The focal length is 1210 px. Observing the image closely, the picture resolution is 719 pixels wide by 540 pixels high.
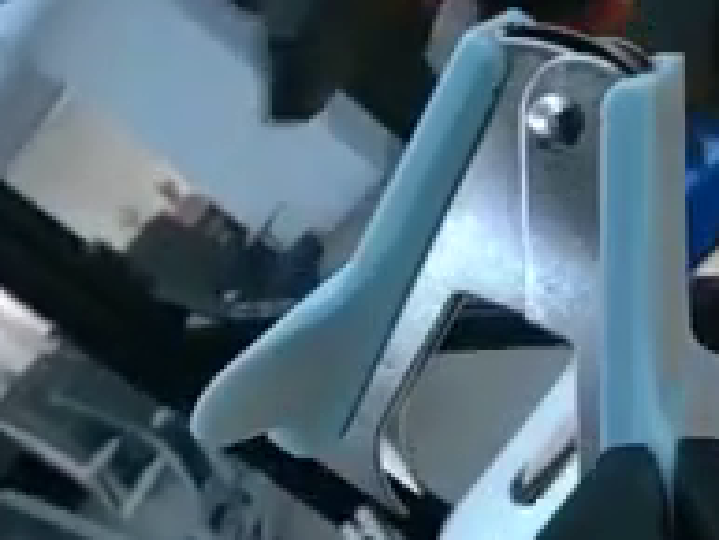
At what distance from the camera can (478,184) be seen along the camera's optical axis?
4.39 inches

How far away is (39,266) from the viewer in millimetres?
601

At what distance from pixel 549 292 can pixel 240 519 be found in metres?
3.719

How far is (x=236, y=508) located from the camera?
147.90 inches

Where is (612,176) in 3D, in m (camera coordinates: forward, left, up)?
(0.103, -0.022, 0.008)

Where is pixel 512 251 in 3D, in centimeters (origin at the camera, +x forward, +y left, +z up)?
(11.5, -1.5, 0.2)

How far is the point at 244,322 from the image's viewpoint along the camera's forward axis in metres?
0.605

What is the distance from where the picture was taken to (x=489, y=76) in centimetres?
10.6

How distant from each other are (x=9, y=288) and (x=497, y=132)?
526mm

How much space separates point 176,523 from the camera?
3.676 meters

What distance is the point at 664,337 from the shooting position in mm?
108

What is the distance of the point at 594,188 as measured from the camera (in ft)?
0.353

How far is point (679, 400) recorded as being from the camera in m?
0.109

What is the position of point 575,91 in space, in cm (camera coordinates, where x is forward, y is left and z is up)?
(10.4, -1.9, 1.6)

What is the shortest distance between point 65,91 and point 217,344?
4.141 metres
